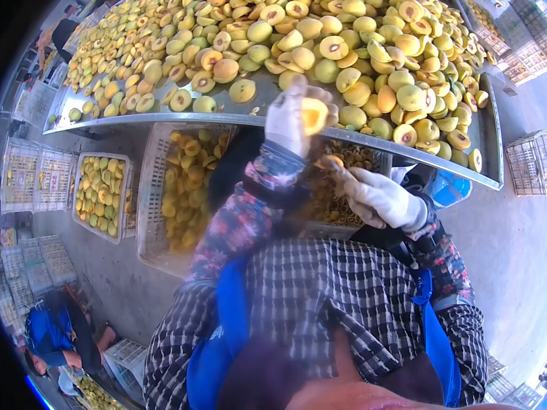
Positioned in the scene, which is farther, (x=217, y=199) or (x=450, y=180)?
(x=450, y=180)

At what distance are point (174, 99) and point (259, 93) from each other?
8.89 inches

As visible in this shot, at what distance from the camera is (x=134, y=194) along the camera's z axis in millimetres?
826

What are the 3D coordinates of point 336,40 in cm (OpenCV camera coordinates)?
(11.9, -35.5, 33.3)

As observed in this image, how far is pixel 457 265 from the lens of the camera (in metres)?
0.245

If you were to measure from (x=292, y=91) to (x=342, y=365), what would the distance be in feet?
1.045

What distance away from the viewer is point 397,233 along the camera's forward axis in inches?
12.05

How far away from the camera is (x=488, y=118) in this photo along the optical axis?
0.340m

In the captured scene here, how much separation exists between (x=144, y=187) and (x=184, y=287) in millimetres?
617

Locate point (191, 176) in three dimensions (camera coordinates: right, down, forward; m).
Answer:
(-0.310, -0.104, 0.743)

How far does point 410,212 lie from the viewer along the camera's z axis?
24.9cm

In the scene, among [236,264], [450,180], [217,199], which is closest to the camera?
[236,264]

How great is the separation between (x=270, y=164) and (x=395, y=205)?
0.578ft

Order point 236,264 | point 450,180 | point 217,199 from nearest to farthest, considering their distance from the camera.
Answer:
point 236,264 → point 217,199 → point 450,180

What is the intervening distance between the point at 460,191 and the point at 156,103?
1008 mm

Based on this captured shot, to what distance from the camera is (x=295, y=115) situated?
0.815 ft

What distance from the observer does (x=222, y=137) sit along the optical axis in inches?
28.53

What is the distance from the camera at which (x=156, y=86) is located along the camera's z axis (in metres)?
0.518

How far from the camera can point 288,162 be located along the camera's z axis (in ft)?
0.907

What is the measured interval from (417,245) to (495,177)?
42.3cm

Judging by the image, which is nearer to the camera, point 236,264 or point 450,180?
point 236,264

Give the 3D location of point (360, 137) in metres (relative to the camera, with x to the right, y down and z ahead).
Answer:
(0.164, -0.132, 0.366)
